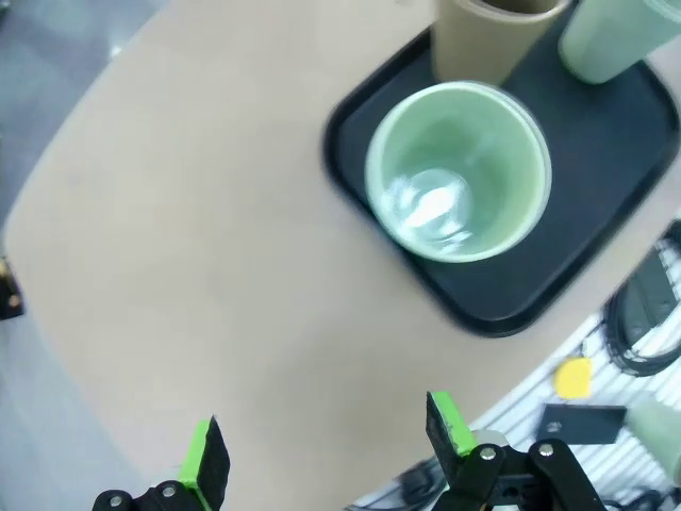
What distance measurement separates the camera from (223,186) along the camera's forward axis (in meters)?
0.368

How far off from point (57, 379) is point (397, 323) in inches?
70.89

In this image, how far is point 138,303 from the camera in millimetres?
394

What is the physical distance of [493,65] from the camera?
229 mm

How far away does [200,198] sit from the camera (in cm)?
37.3

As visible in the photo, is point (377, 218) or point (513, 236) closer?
point (513, 236)

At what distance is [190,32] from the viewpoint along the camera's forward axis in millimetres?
367

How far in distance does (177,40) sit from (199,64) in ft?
0.175

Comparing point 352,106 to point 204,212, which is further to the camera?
point 204,212

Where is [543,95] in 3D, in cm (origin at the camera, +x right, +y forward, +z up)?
(19.7, 30.3, 15.8)

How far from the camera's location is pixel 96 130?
39.7 centimetres

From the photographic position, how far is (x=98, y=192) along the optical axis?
39.8 centimetres

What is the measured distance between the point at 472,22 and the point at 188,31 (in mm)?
334

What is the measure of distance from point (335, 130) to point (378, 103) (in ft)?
0.157

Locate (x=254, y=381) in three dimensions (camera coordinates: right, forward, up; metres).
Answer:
(-0.081, 0.374, -0.120)

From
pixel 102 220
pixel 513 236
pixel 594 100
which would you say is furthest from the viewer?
pixel 102 220

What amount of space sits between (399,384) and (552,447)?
0.905 ft

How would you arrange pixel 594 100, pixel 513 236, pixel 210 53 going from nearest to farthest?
pixel 513 236, pixel 594 100, pixel 210 53

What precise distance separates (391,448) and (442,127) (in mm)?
301

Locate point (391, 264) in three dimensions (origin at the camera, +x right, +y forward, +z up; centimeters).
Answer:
(5.1, 34.5, -0.1)

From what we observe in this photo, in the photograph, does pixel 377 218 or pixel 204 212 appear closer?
pixel 377 218

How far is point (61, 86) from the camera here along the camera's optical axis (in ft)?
4.533

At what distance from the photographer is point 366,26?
0.333 m
